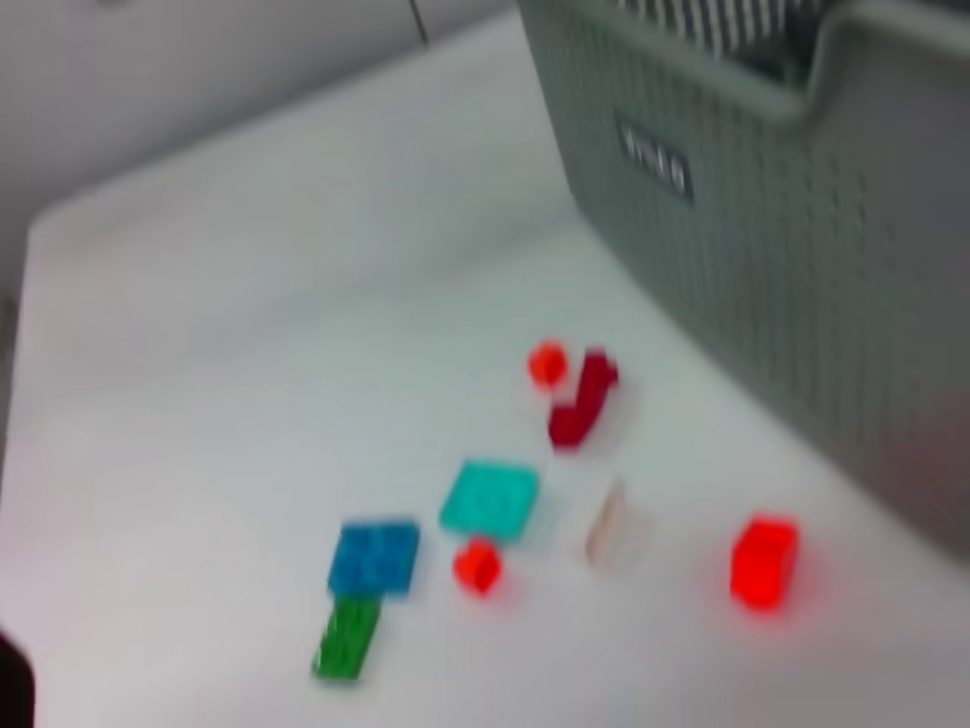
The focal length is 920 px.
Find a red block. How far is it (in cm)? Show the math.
Location: (766, 549)
Endpoints: (732, 555), (792, 569)
Apparent size = sqrt((792 - 732)^2 + (569 - 555)^2) = 62 px
Actual size ≈ 2.1 cm
Distance from the camera = focal length * actual size / apparent size = 920 * 2.1 / 62 = 31.2 cm
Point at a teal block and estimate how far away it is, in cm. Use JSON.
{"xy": [490, 501], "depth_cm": 36.6}
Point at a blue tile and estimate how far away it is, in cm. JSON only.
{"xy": [372, 564], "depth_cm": 36.1}
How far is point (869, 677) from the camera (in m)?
0.286
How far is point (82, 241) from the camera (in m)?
0.648
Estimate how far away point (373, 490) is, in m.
0.400
